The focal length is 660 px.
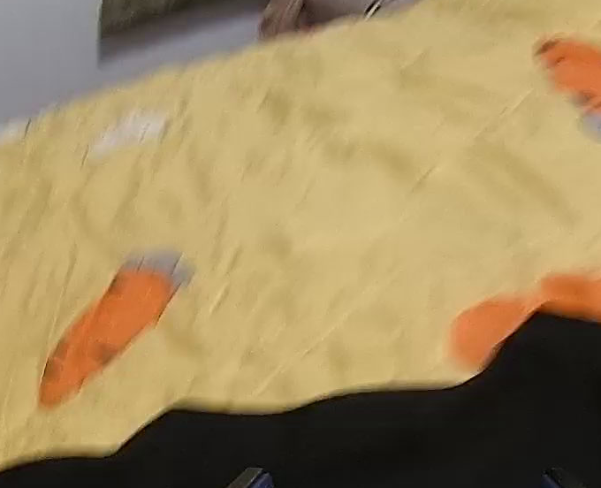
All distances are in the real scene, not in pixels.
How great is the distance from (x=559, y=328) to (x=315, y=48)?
1.455 feet

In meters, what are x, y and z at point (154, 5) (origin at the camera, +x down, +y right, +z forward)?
(-0.438, -0.278, 1.146)

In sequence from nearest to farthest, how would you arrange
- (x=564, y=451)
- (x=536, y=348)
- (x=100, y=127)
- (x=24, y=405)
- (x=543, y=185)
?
1. (x=564, y=451)
2. (x=536, y=348)
3. (x=24, y=405)
4. (x=543, y=185)
5. (x=100, y=127)

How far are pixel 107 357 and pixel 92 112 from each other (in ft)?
1.168

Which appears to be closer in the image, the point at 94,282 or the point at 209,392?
the point at 209,392

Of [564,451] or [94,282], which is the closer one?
[564,451]

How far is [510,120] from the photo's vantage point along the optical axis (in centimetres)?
37.7

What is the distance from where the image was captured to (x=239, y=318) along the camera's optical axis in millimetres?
274

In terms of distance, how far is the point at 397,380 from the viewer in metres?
0.222

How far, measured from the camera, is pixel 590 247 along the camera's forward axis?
262 millimetres

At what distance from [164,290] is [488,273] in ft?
0.479

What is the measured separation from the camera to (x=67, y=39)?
1.164 m

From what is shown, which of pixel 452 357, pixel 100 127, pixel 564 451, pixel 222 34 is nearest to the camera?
pixel 564 451

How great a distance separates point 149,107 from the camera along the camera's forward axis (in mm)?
532

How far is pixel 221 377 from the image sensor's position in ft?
0.809

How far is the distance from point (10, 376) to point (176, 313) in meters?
0.084

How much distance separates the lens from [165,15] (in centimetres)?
118.7

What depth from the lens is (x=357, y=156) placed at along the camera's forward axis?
372 mm

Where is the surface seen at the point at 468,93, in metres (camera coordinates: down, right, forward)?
(-0.102, 0.109, 0.423)

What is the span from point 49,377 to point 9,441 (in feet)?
0.121

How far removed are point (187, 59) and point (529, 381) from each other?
116.1 centimetres

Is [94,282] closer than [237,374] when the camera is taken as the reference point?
No

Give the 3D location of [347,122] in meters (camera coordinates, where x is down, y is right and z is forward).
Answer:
(-0.076, 0.028, 0.407)
